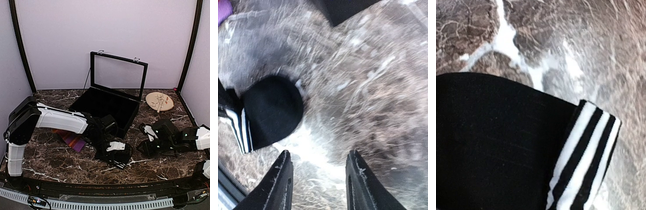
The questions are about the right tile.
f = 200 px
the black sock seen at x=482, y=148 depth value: 9.2 centimeters.
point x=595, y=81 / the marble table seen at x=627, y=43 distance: 3.6 centimeters.
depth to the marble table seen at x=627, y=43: 11.4 centimeters.
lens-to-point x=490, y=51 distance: 10.3 centimeters.
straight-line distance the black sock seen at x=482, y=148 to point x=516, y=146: 1.6 centimeters.
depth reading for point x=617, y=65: 11.1 centimeters.
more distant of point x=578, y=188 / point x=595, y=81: Point x=595, y=81.
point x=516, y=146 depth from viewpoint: 9.4 centimeters.
